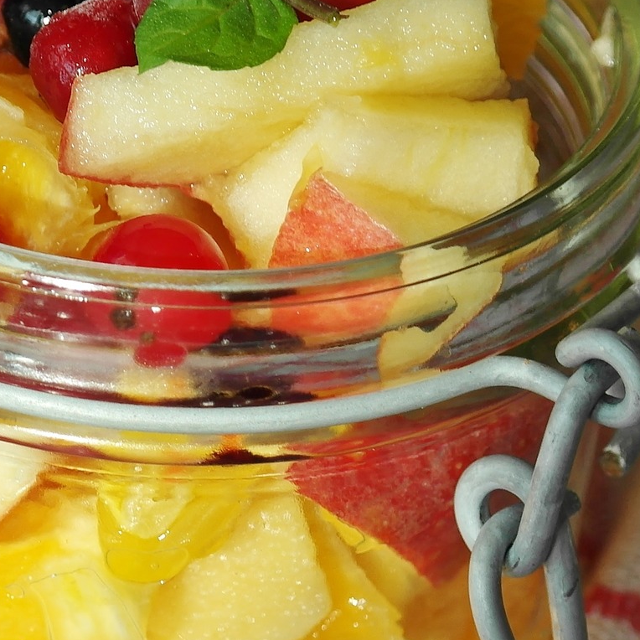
The glass jar at (116, 478) has a depth from the camera of 234 mm.
Seen from the camera, the apple slice at (280, 88) lies at a depth of 233 mm.
The estimated depth of the point at (28, 621) from the camera is 238 mm.
Judging by eye, the point at (33, 288) is 222 mm from the camera.
From the viewpoint of this photo, the point at (83, 107) is 232 mm away.
Along the camera's viewing axis, the point at (217, 467) is 232 mm out.
